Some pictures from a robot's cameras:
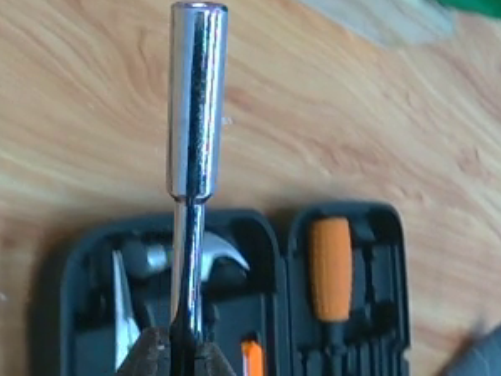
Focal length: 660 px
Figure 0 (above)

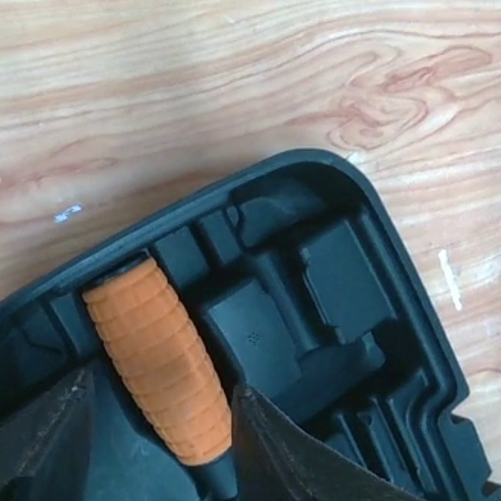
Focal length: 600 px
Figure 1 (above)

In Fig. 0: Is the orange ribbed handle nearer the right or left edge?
Right.
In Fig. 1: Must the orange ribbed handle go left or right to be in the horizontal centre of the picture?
Right.
